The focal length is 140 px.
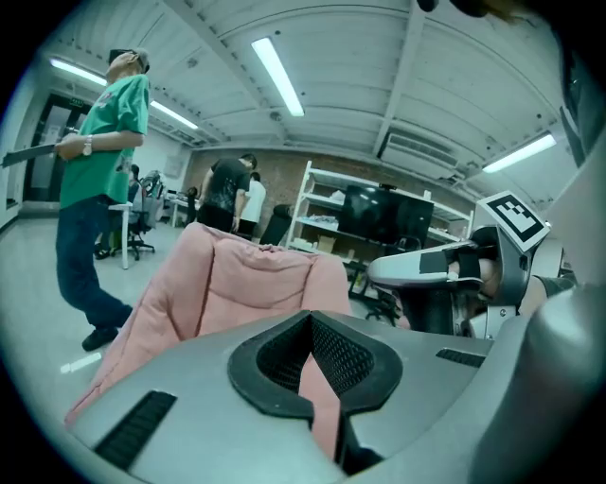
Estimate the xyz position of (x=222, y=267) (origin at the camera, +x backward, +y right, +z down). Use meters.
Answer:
(-0.447, -0.288, 0.091)

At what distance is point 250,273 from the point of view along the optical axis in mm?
470

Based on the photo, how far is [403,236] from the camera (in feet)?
4.607

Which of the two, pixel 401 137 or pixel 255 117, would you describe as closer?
pixel 401 137

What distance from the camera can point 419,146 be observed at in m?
1.672

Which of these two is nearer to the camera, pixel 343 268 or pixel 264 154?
pixel 343 268

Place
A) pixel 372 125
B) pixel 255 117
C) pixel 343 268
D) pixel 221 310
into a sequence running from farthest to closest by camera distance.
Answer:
pixel 255 117, pixel 372 125, pixel 343 268, pixel 221 310

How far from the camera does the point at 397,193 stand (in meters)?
1.757

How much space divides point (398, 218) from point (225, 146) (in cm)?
442.6

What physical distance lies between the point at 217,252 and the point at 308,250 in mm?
1934

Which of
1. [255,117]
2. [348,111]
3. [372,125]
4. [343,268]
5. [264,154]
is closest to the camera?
[343,268]

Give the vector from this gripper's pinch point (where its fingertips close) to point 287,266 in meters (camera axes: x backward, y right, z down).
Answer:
(-0.400, -0.075, 0.035)

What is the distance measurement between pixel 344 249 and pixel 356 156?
186.5 centimetres

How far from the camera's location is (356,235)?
6.516 feet

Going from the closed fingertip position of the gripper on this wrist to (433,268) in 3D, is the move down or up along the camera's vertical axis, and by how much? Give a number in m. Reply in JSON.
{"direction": "up", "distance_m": 0.029}

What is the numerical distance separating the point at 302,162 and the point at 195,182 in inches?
136.29

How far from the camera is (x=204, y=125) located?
8.105 ft

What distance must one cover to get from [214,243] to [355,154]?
301.2cm

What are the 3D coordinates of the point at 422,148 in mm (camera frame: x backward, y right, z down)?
(-1678, 1873, -1496)

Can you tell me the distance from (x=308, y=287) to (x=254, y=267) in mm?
211

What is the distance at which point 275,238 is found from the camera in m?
1.660

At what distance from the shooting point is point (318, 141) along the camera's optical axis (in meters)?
2.757

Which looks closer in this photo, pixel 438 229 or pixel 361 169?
pixel 438 229

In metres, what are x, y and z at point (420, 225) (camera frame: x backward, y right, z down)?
(-1.619, 1.540, -0.219)

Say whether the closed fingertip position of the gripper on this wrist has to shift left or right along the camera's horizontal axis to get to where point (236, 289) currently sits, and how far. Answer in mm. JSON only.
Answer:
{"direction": "left", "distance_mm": 246}

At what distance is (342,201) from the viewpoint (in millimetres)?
2144

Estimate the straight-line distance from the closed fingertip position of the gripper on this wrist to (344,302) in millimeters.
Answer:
399
